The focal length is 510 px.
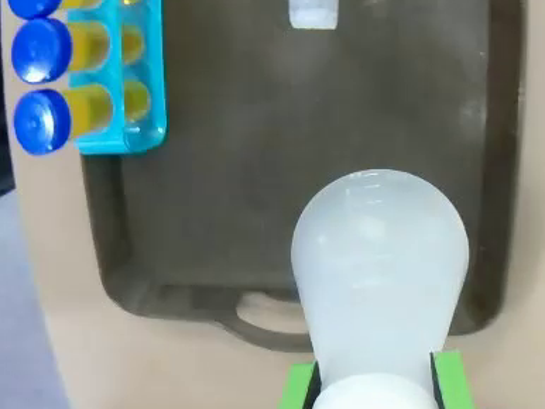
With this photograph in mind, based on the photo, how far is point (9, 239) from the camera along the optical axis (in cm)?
162.0

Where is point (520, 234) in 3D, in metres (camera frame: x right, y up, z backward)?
(0.168, -0.019, -0.322)

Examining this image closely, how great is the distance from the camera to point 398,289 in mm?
168

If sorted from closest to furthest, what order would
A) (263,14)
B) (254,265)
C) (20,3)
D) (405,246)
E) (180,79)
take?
(405,246) → (20,3) → (263,14) → (180,79) → (254,265)

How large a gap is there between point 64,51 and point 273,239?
7.55 inches

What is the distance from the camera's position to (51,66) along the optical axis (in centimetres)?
23.6

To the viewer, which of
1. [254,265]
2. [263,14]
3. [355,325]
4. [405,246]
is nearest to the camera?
[355,325]

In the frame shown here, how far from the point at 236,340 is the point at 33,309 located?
1.56 metres

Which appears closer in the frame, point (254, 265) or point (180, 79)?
point (180, 79)

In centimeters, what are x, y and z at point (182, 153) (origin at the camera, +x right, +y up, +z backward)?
(-6.3, 3.7, -35.7)

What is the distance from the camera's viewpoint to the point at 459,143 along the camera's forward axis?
0.31m

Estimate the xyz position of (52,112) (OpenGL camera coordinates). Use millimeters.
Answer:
(-112, 48, -243)

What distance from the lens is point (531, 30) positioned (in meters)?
0.28

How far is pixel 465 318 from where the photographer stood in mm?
325

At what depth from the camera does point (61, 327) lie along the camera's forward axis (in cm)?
43.7

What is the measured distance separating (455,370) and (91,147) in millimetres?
261

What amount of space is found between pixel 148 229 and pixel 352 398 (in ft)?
0.95

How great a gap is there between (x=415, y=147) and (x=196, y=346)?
23.4 cm

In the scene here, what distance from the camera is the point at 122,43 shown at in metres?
0.29

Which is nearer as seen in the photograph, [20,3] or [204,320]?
[20,3]

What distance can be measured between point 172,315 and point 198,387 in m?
0.09

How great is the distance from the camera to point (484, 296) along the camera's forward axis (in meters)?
0.32

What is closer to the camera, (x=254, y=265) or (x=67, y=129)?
(x=67, y=129)
